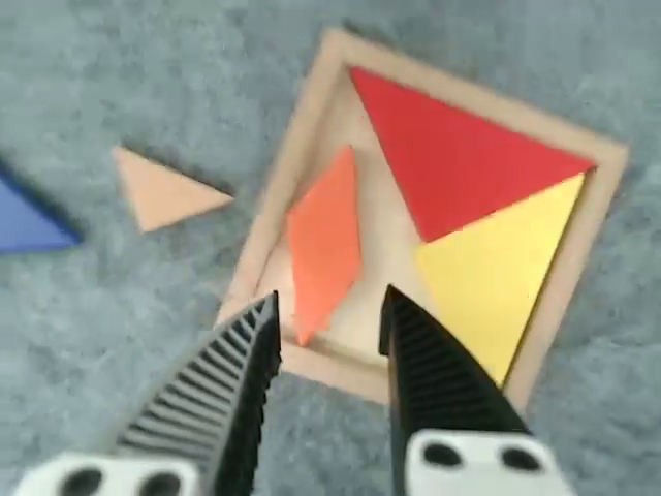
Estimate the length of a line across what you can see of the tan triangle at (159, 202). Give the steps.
Physical span ≈ 2.4 cm
Edge pixels: (147, 230), (174, 170)
Apparent span = √((174 - 147)² + (230 - 170)²) = 66 px
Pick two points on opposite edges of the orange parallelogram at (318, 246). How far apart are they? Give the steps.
Physical span ≈ 2.7 cm
Edge pixels: (288, 248), (360, 244)
Apparent span = √((360 - 288)² + (248 - 244)²) = 72 px
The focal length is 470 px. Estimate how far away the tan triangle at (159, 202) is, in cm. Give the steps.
Distance = focal length · physical span / apparent span = 470 · 2.4 / 66 = 17.1 cm
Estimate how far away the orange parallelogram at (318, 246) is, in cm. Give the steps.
Distance = focal length · physical span / apparent span = 470 · 2.7 / 72 = 17.6 cm
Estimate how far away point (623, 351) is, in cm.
19.1
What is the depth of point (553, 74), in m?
0.183
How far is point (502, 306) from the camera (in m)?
0.180
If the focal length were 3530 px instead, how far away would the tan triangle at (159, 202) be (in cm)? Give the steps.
Distance = focal length · physical span / apparent span = 3530 · 2.4 / 66 = 128.4 cm
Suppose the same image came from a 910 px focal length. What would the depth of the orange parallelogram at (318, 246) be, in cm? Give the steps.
Distance = focal length · physical span / apparent span = 910 · 2.7 / 72 = 34.1 cm
